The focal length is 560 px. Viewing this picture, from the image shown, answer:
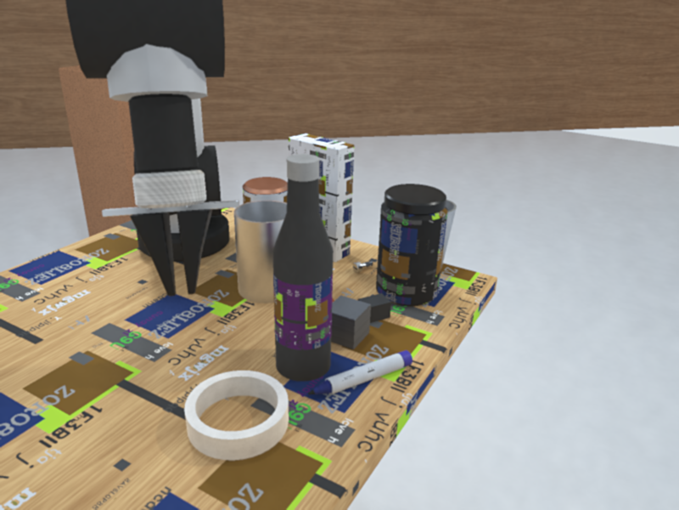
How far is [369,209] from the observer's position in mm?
2963

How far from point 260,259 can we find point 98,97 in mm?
1445

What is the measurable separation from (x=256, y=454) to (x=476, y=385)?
129.5 cm

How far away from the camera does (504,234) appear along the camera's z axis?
2714mm

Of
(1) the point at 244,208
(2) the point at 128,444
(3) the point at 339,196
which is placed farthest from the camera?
(3) the point at 339,196

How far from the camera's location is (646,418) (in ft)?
5.133

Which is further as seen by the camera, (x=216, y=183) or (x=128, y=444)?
(x=216, y=183)

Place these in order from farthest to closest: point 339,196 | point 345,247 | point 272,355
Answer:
point 345,247, point 339,196, point 272,355

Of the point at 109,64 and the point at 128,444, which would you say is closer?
the point at 109,64

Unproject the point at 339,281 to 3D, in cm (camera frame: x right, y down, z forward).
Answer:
(-0.1, 3.8, 78.5)

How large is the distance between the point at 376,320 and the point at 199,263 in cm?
26.0

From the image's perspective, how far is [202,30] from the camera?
17.67 inches

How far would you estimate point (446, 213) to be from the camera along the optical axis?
0.693 meters

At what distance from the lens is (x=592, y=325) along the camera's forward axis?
1996 millimetres

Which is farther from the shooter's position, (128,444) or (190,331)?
(190,331)

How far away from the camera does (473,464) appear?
54.98 inches

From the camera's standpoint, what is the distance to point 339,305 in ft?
2.128

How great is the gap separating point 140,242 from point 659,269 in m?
2.310

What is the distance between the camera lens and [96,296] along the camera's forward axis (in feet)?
2.400

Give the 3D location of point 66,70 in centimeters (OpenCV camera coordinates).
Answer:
(-91.7, -62.0, 187.8)

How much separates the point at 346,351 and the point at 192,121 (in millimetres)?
302

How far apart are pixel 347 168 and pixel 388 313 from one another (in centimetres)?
22.2

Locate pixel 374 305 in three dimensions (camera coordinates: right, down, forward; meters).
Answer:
(0.043, 0.062, 0.685)
